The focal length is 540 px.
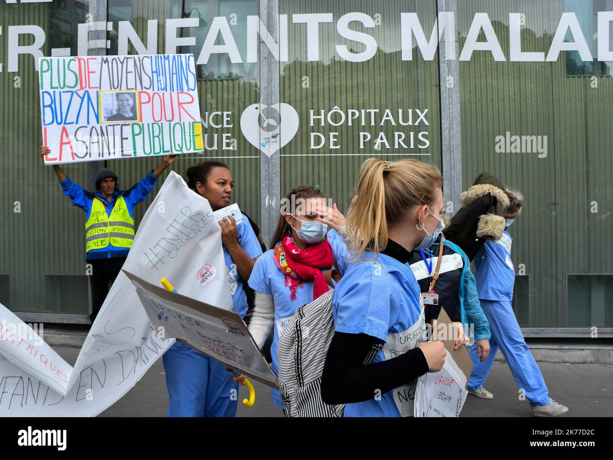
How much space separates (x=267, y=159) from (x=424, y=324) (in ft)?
16.0

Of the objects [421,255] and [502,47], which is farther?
[502,47]

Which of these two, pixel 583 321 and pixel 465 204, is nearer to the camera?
pixel 465 204

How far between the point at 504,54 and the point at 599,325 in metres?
3.40

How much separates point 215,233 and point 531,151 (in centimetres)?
471

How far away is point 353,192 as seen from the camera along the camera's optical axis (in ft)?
21.2

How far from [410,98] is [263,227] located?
2.37 metres

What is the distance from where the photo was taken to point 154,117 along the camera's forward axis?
5.64m

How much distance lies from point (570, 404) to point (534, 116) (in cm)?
335

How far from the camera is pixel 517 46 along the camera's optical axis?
6.42 metres

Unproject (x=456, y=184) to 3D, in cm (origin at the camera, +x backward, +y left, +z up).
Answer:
(-650, -179, 54)

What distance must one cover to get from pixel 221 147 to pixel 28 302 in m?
3.13

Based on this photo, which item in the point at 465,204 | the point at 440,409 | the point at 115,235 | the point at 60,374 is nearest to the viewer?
the point at 440,409

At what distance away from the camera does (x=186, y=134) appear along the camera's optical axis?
18.5ft

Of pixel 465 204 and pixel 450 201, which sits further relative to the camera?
pixel 450 201

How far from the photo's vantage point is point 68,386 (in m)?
2.86

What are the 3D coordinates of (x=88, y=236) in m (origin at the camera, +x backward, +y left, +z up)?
(-5.81, 2.33, -0.07)

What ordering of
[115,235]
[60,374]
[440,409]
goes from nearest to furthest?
[440,409]
[60,374]
[115,235]

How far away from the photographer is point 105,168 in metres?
6.47

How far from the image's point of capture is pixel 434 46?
6.52 metres

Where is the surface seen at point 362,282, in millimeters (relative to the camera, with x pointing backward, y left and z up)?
(-1698, -176, -163)

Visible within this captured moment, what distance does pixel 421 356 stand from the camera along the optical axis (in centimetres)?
171

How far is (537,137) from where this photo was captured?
21.2ft
